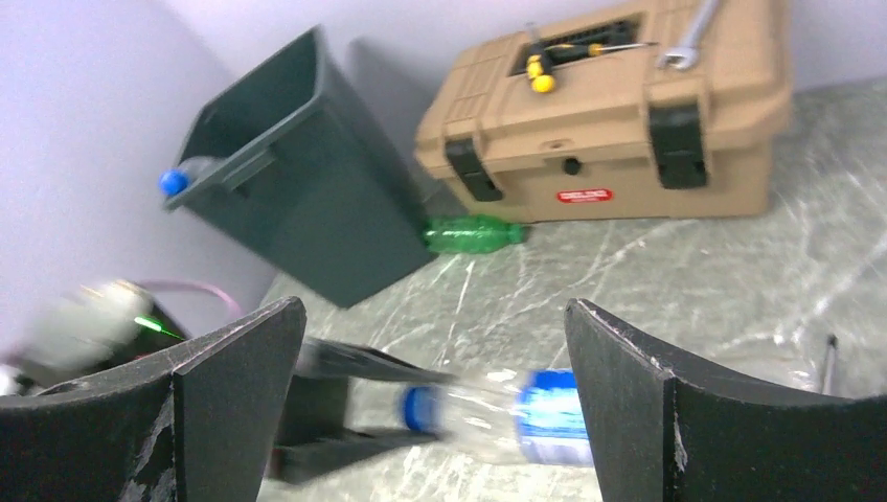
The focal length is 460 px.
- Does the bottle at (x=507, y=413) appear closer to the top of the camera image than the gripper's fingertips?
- No.
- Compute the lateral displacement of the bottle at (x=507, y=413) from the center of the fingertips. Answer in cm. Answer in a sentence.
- In the left-right direction, the bottle at (x=507, y=413) is displaced from the claw by 3.7 cm right.
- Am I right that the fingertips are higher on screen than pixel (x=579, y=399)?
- Yes.
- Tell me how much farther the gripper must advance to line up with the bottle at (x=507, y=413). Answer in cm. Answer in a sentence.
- Along the gripper's pointing direction, the bottle at (x=507, y=413) lies ahead of the fingertips by 1.2 cm.
